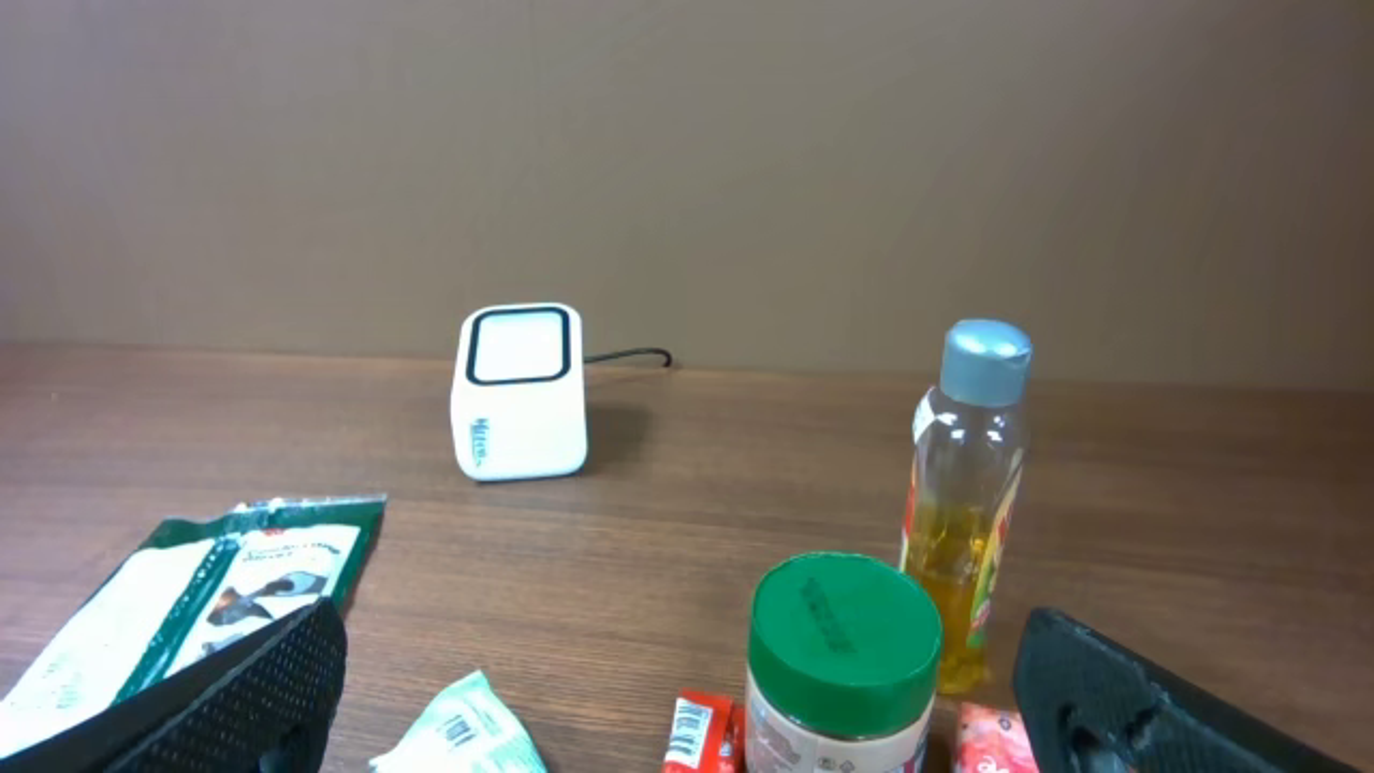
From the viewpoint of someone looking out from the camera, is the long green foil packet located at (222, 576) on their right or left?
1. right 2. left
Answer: 2. left
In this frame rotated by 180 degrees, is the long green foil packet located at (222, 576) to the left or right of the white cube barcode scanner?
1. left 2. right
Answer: 2. right
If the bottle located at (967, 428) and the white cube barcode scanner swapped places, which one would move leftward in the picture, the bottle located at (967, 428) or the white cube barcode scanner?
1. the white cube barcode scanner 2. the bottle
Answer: 2. the bottle
